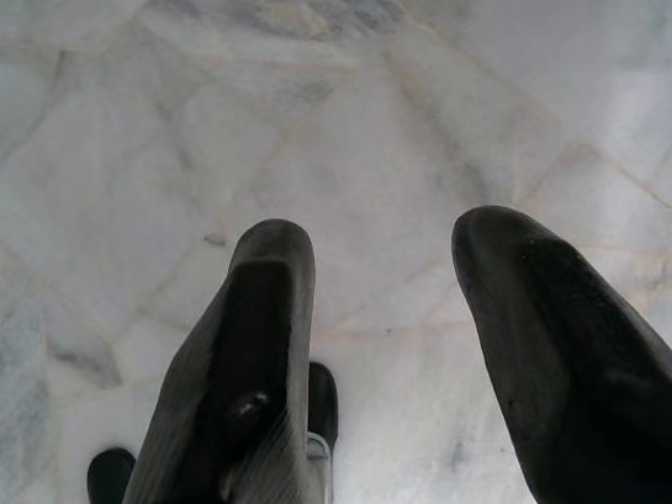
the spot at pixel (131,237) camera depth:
693 mm
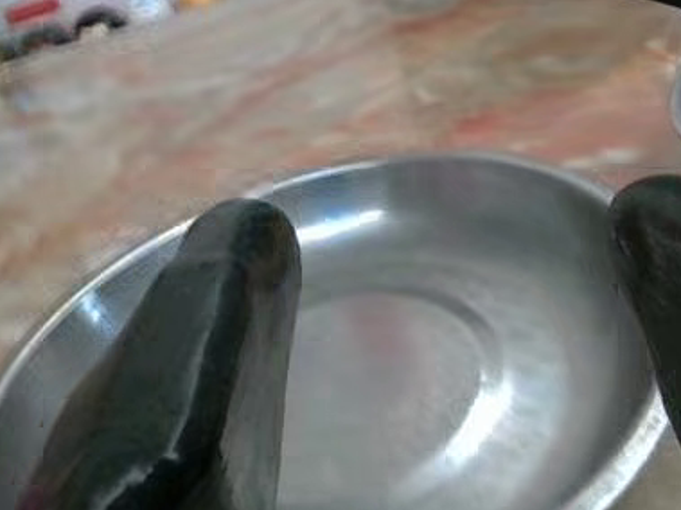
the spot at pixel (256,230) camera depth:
88 mm
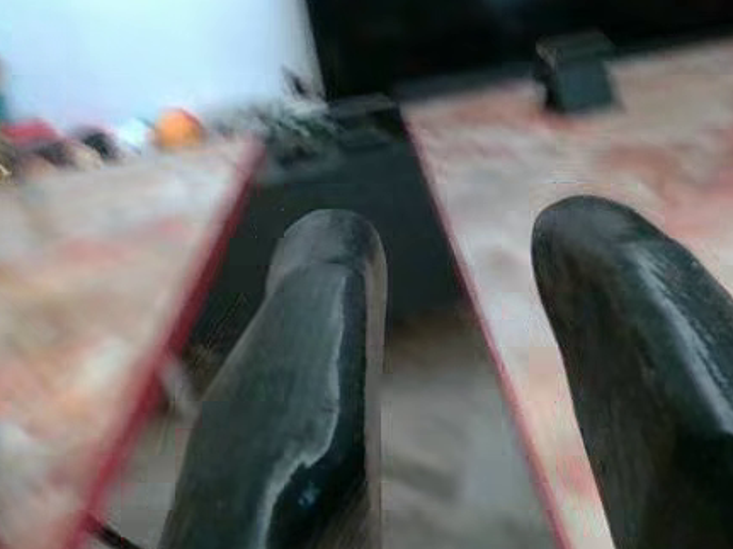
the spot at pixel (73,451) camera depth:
333 mm
